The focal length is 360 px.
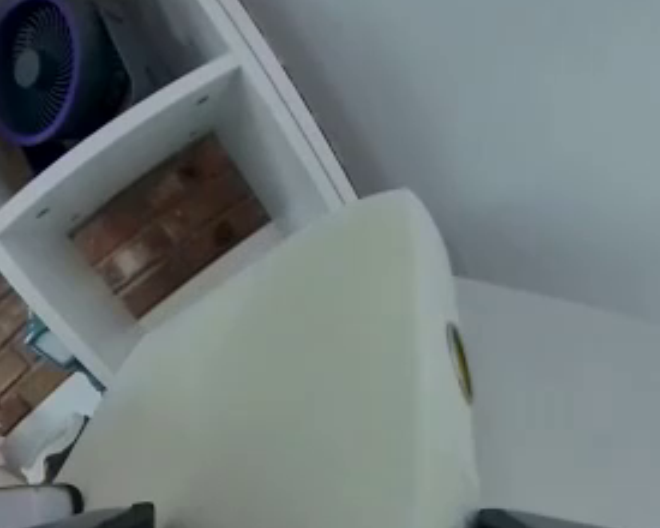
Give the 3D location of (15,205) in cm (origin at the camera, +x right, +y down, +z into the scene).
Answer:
(-24.9, -6.0, 23.9)

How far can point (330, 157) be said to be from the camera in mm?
347

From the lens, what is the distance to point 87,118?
30.4 centimetres

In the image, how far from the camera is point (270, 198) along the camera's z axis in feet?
1.622

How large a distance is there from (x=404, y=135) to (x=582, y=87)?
9.45 inches

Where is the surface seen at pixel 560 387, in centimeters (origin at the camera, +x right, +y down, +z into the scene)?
(19.4, 9.4, 26.3)

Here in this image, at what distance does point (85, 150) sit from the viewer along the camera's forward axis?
0.855ft

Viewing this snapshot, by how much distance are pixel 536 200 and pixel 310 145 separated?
230mm

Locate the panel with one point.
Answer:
[308, 438]

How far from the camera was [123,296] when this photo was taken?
1.813ft

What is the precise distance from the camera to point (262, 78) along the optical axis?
314 mm

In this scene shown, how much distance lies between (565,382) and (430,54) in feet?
1.134

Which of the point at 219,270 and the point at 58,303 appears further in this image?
the point at 219,270

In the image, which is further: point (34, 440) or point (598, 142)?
point (34, 440)

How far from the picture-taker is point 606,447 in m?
0.207

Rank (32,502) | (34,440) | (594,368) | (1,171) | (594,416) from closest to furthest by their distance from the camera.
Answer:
(32,502) < (594,416) < (594,368) < (1,171) < (34,440)

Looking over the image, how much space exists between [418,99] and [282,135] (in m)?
0.184

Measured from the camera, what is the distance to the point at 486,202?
16.33 inches
